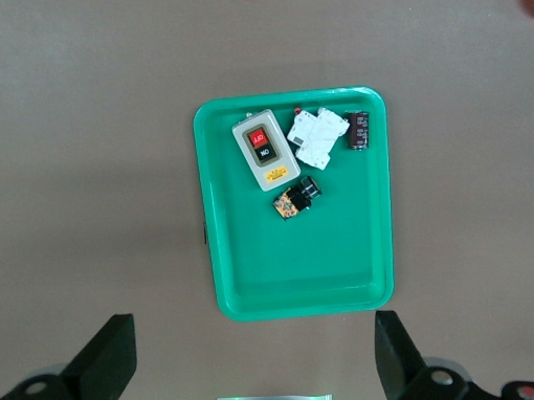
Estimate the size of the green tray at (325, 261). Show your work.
Actual size ≈ 33.1 cm
Edges: (287, 92), (308, 314)
Apparent size = √((308 − 287)² + (314 − 92)²) = 223 px
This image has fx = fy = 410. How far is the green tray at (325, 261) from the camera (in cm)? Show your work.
Distance from the camera = focal length × actual size ÷ apparent size = 410 × 33.1 ÷ 223 = 60.9 cm
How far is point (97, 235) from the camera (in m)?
0.612
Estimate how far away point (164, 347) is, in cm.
65.1
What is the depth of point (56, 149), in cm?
58.5
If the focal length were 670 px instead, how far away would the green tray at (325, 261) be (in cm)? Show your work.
Distance from the camera = focal length × actual size ÷ apparent size = 670 × 33.1 ÷ 223 = 99.4 cm
